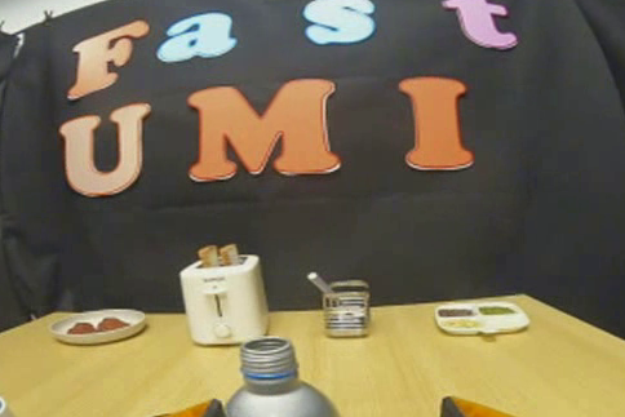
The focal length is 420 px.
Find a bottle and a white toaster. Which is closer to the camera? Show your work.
Bottle: at (284, 416), depth ≈ 21.9 cm
White toaster: at (226, 310), depth ≈ 75.0 cm
Comparison: 21.9 < 75.0
Answer: bottle
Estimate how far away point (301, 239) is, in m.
1.006
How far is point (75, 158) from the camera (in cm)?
102.8
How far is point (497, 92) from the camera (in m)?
0.930
